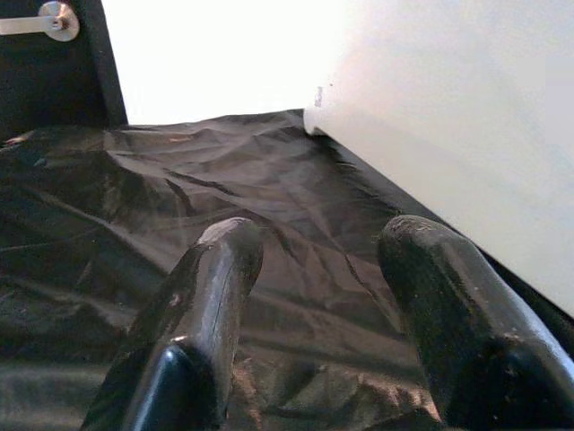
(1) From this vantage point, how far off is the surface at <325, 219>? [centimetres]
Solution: 33.3 cm
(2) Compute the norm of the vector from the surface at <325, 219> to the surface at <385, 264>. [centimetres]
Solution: 23.6 cm
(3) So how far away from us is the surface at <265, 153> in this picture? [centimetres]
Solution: 45.1 cm
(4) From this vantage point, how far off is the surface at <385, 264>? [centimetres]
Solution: 9.8 cm
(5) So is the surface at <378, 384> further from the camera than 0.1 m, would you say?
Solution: yes
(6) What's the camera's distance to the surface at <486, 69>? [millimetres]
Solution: 246 mm
